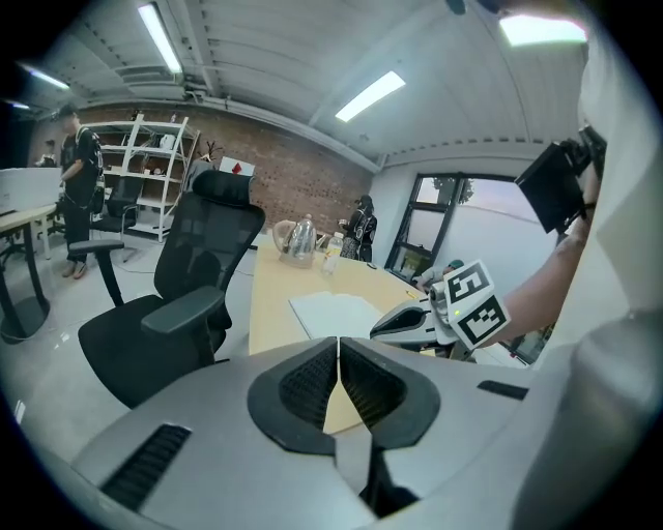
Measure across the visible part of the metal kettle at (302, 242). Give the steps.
True span ≈ 17.4 cm
Edge pixels: (279, 248), (316, 239)
Span in pixels = √((316 − 279)² + (248 − 239)²) = 38 px
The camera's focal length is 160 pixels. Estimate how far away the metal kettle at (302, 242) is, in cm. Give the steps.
Depth = focal length × true span / span in pixels = 160 × 17.4 / 38 = 73.3 cm
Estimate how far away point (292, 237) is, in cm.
67.0
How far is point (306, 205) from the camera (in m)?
3.25
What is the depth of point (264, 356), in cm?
7.5
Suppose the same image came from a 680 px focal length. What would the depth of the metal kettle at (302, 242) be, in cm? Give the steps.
Depth = focal length × true span / span in pixels = 680 × 17.4 / 38 = 311.4 cm
